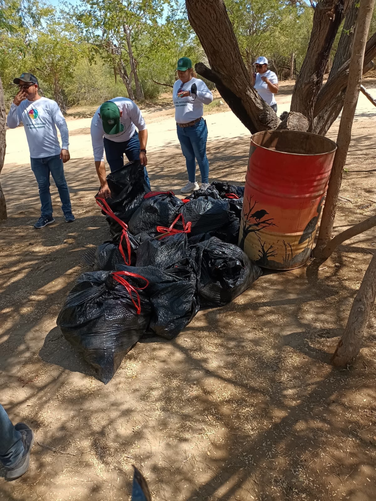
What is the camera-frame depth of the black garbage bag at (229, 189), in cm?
392.6
